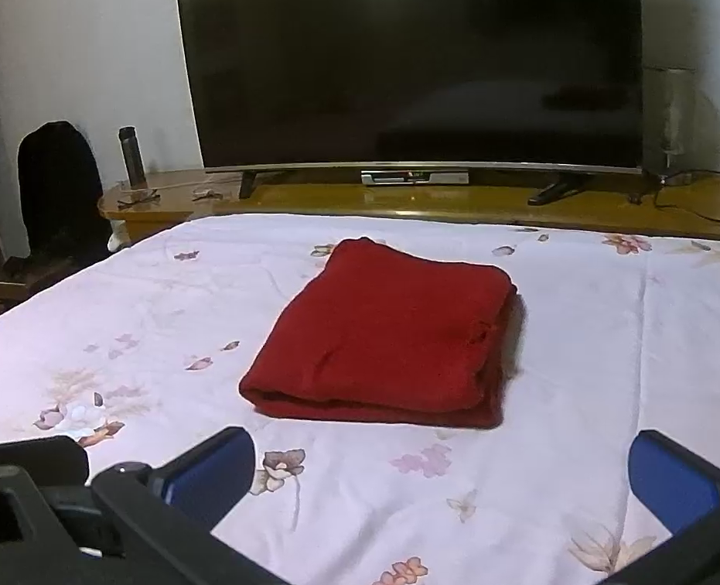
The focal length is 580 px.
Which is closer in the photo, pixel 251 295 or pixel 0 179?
pixel 251 295

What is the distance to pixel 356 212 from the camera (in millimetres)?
1314

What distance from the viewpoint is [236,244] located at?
2.891 feet

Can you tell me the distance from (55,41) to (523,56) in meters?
2.075

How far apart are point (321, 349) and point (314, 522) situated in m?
0.170

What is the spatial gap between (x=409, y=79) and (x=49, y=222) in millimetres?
1906

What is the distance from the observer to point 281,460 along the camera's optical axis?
0.451 metres

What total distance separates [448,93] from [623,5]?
0.432 meters

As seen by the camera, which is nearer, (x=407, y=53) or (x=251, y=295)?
(x=251, y=295)

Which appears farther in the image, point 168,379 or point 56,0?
point 56,0

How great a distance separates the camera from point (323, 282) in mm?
609

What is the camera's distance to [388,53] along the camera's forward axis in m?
1.231

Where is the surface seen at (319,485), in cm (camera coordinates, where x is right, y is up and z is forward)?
(-3.3, -14.5, 41.8)

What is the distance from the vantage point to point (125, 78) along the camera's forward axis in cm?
198.6

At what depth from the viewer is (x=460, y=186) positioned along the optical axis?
1320 mm

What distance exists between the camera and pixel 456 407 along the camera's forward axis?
0.442 meters

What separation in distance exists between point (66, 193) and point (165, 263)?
1.780m

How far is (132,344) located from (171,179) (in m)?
1.383

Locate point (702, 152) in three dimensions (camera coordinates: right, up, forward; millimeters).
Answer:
(837, 356, 1210)

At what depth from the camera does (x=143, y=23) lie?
6.013 ft

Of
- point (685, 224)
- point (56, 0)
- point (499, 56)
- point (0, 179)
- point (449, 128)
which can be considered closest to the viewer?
point (685, 224)

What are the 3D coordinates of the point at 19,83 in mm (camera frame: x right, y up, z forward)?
(-1725, 1015, 2343)

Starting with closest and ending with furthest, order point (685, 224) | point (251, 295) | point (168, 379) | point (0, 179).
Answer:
point (168, 379)
point (251, 295)
point (685, 224)
point (0, 179)
